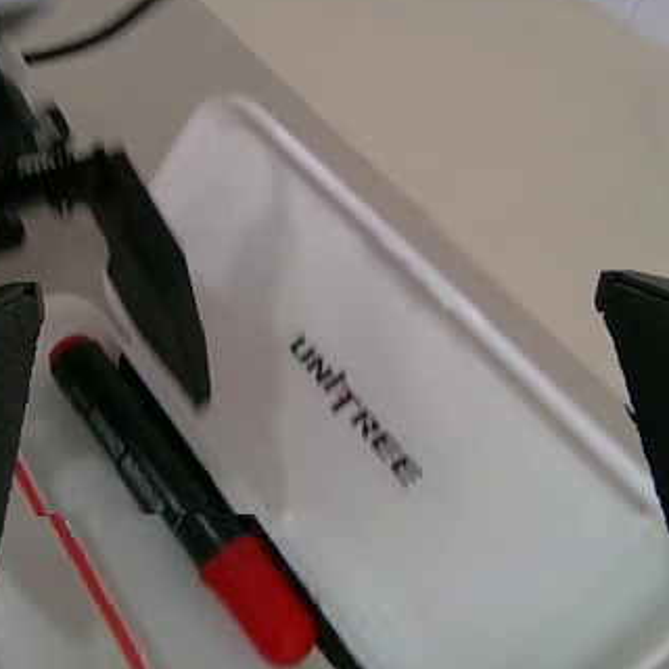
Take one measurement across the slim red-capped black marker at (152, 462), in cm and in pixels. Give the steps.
Actual span ~ 11.5 cm
Endpoints: (59, 346), (307, 654)
Apparent span = sqrt((307 - 59)**2 + (654 - 346)**2) = 395 px
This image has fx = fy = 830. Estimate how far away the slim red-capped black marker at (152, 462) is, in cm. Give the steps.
Distance from the camera = focal length * actual span / apparent span = 830 * 11.5 / 395 = 24.2 cm
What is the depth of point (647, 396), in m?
0.091
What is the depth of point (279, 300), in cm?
23.0
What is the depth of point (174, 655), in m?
0.210
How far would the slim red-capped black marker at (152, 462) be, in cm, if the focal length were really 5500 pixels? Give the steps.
Distance from the camera = focal length * actual span / apparent span = 5500 * 11.5 / 395 = 160.1 cm
